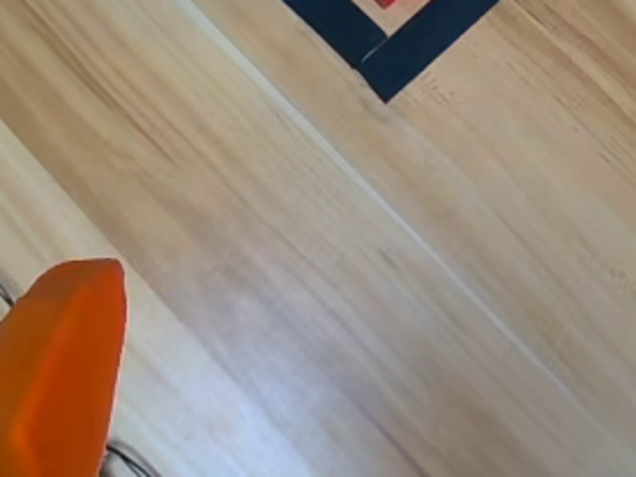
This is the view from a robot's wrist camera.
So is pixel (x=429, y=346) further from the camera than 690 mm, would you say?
no
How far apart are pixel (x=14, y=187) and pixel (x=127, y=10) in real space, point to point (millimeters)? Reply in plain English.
Close to 88 mm.
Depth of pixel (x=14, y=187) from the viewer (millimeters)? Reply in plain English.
Looks like 376 mm.
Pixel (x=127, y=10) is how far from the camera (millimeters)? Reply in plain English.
Estimated at 383 mm.
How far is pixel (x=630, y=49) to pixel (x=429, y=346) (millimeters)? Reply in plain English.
approx 144 mm
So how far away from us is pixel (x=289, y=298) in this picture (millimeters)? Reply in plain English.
Looks like 357 mm.
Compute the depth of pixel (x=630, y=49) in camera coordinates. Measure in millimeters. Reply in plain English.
Around 358 mm.
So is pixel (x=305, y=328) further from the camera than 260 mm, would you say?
yes
